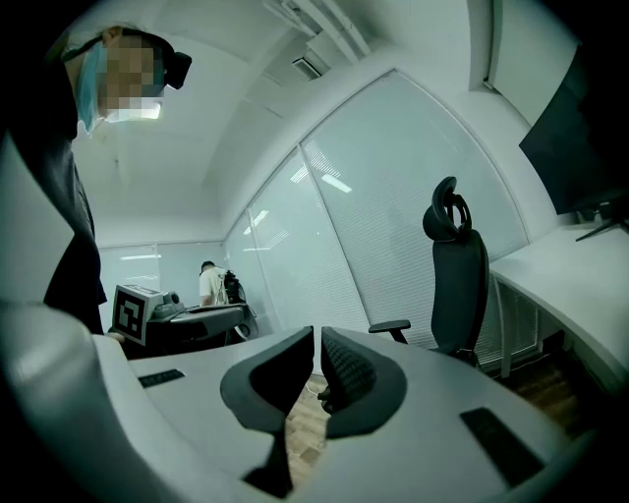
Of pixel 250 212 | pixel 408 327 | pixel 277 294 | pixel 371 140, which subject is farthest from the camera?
pixel 250 212

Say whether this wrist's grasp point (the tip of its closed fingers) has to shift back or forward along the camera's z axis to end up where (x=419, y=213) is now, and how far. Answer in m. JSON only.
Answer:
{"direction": "forward", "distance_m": 0.713}

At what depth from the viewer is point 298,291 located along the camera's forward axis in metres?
1.510

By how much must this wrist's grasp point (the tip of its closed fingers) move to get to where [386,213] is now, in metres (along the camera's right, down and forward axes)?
(0.498, -0.325, 0.842)

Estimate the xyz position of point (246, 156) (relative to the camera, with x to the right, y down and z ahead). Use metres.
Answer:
(-1.137, -1.583, 2.052)

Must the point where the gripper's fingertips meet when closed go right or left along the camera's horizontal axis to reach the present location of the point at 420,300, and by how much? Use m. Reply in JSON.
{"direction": "right", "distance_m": 0.700}

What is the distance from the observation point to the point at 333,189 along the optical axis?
1.186 metres

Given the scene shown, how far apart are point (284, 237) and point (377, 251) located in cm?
99.1

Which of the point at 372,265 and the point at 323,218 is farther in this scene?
the point at 323,218

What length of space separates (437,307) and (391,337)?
1.917 ft

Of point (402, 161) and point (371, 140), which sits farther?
point (371, 140)

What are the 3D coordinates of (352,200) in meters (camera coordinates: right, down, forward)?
(0.285, -0.404, 1.095)

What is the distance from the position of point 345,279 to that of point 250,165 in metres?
2.156

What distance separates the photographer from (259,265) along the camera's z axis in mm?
1932

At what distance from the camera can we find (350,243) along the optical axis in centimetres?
113.1

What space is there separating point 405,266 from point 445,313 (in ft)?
1.628

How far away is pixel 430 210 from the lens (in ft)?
1.692

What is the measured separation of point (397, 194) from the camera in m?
0.890

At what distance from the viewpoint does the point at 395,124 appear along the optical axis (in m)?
0.816

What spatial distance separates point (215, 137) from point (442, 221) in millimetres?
3214

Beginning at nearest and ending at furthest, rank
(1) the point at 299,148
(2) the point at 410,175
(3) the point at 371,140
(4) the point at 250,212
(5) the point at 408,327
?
(5) the point at 408,327 < (2) the point at 410,175 < (3) the point at 371,140 < (1) the point at 299,148 < (4) the point at 250,212

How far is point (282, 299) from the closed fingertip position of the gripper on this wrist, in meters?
1.701

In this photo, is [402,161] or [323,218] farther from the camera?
[323,218]

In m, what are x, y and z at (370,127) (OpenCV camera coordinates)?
(0.435, -1.006, 0.934)

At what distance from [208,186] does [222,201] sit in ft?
2.294

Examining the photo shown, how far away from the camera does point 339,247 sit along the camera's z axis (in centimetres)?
119.0

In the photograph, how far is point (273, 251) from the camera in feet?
5.649
